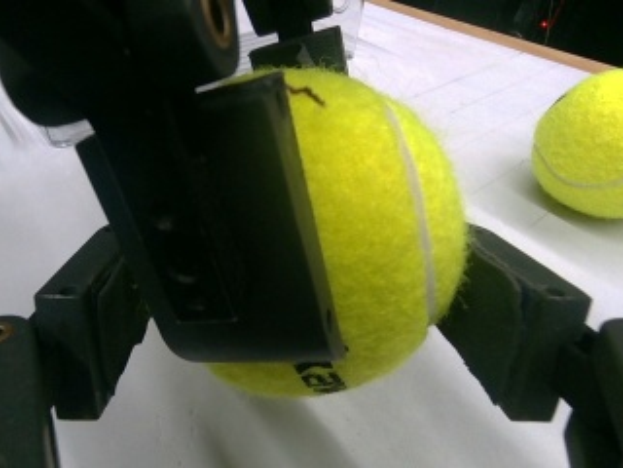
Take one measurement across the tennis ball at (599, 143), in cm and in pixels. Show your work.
True span ≈ 6.0 cm
Endpoints: (599, 75), (599, 215)
Apparent span = 215 − 75 = 140 px
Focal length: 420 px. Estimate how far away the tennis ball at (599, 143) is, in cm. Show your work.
Distance from the camera = focal length × true span / apparent span = 420 × 6.0 / 140 = 18.0 cm
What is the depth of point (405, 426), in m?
0.129
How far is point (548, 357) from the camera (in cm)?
6.4
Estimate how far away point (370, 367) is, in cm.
6.2
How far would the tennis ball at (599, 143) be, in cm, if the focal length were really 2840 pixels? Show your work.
Distance from the camera = focal length × true span / apparent span = 2840 × 6.0 / 140 = 121.7 cm
